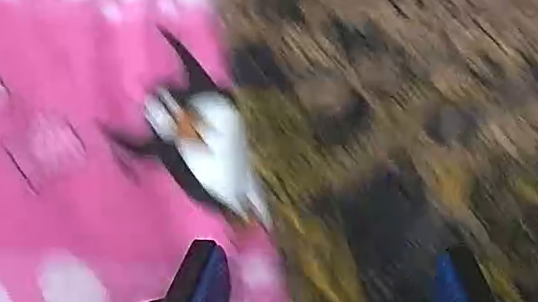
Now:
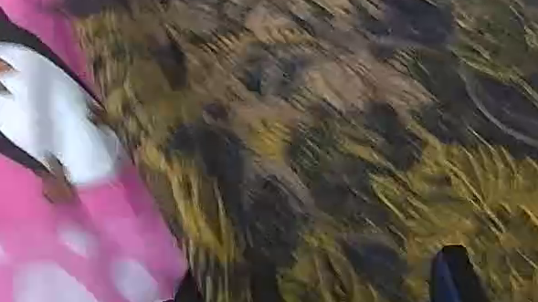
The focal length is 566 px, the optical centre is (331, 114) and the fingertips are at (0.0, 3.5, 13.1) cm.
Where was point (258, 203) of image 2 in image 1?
[436, 243]
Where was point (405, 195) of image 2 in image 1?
out of view
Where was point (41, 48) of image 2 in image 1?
[237, 107]
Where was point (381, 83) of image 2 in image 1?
out of view
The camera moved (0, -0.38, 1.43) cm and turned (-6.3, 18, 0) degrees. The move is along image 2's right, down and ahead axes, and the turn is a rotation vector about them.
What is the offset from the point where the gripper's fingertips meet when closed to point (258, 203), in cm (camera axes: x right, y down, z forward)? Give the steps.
Same point in image 1: (436, 243)
Lens distortion: too large to triangulate
Depth by eye: about 14.5 cm
Right of the camera = (x - centre x) * depth / focal length = (258 - 331) * 14.5 / 566 = -1.9 cm
Down from the camera = (y - centre y) * depth / focal length = (203 - 114) * 14.5 / 566 = 2.3 cm
From the fingertips = (right, down, depth) - fingertips = (-1.9, 2.3, 14.5) - (0.0, 3.5, 13.1) = (-1.9, -1.2, 1.4) cm
If I closed now, would that point be between the fingertips? no
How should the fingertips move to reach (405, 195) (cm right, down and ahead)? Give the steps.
Same point in image 1: out of view, so can't triangulate
Depth by eye: about 18.2 cm
Right of the camera = (x - centre x) * depth / focal length = (405 - 331) * 18.2 / 566 = 2.4 cm
Down from the camera = (y - centre y) * depth / focal length = (195 - 114) * 18.2 / 566 = 2.6 cm
From the fingertips = (right, down, depth) - fingertips = (2.4, 2.6, 18.2) - (0.0, 3.5, 13.1) = (2.4, -0.9, 5.1) cm
If I closed now, would that point be between the fingertips? no
